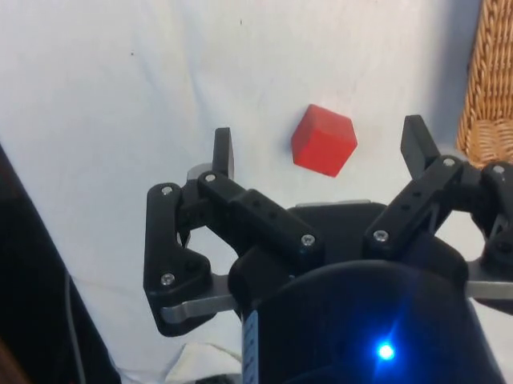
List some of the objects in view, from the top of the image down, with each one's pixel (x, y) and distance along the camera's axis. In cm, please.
brown wicker basket: [485, 134], 51.5 cm
red cube: [323, 140], 49.0 cm

